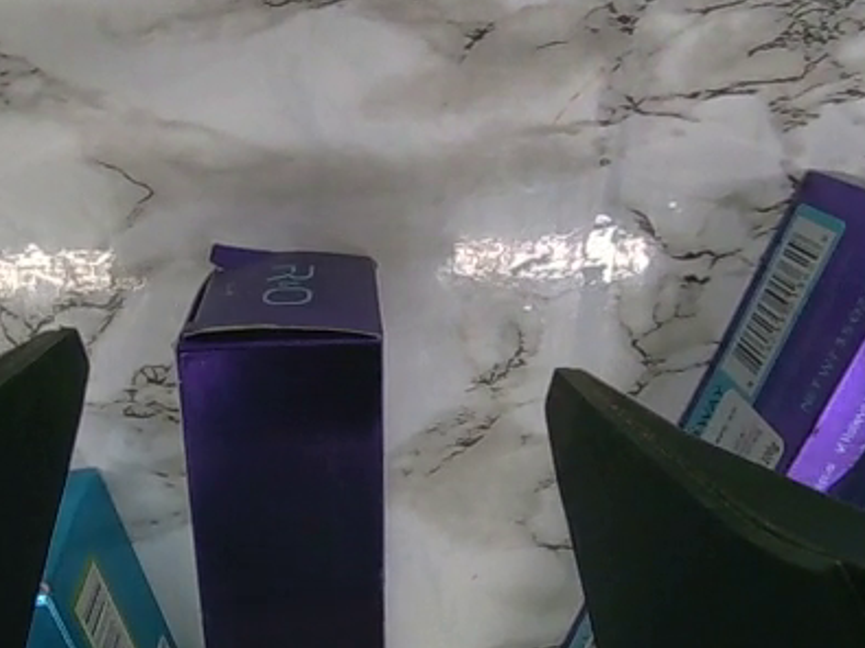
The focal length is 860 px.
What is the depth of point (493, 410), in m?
0.23
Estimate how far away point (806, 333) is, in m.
0.19
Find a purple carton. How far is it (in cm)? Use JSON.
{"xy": [281, 336], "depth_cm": 16.5}
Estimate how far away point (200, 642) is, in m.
0.25
